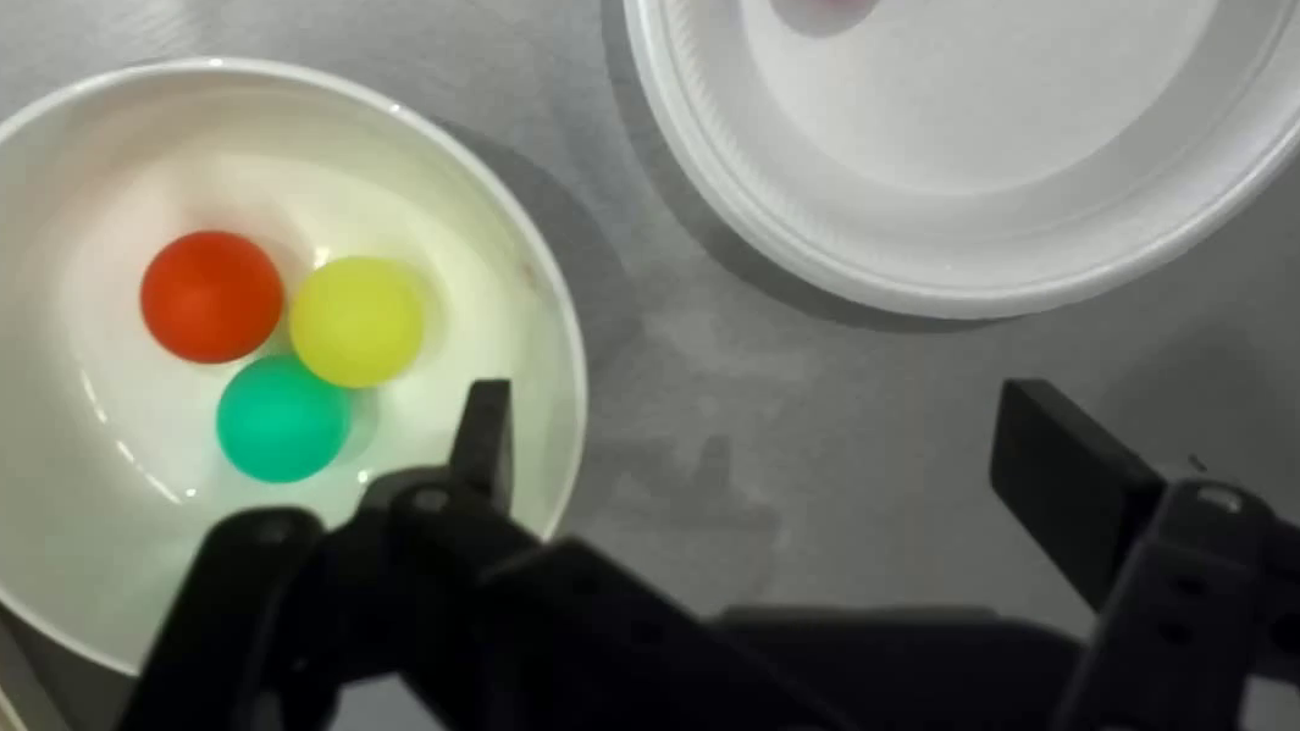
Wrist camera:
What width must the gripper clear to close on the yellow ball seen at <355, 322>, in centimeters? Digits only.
3.9

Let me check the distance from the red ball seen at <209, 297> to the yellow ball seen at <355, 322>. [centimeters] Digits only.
4.2

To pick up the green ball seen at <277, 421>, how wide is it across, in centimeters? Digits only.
3.9

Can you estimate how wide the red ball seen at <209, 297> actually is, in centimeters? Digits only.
3.8

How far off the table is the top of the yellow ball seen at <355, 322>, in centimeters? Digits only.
4.3

